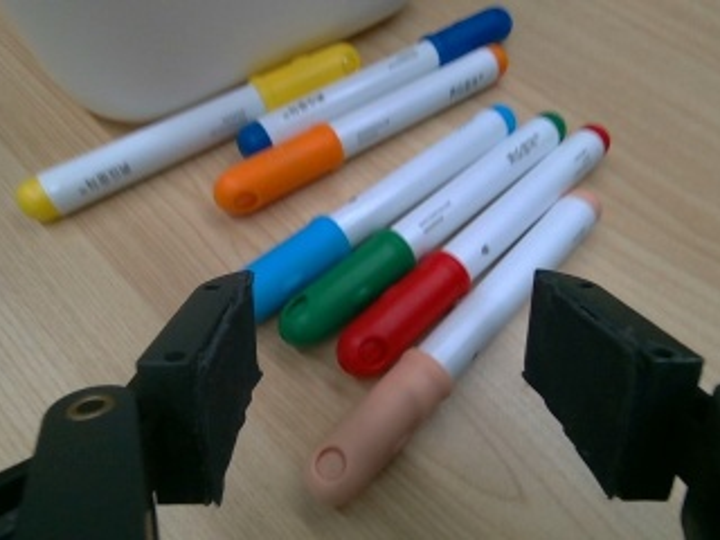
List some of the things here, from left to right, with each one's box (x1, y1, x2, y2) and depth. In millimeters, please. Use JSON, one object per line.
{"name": "white plastic container", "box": [2, 0, 405, 122], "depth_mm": 154}
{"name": "yellow marker", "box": [16, 43, 360, 223], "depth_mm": 160}
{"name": "orange marker", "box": [214, 45, 508, 216], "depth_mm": 164}
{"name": "light blue marker", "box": [245, 106, 515, 322], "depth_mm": 153}
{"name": "green marker", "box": [279, 112, 565, 346], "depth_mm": 146}
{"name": "peach marker", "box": [304, 191, 601, 506], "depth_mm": 136}
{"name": "red marker", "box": [338, 126, 610, 378], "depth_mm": 143}

